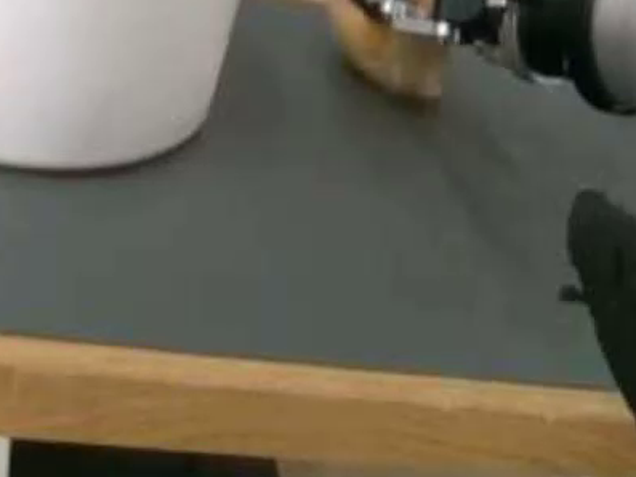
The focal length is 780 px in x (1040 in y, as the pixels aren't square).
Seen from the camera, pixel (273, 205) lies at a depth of 372 millimeters.
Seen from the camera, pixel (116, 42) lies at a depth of 314 millimeters.
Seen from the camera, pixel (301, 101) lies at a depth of 478 millimeters.
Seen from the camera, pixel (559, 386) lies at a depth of 328 millimeters.
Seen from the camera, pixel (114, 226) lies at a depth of 321 millimeters.
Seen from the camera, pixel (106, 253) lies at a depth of 306 millimeters.
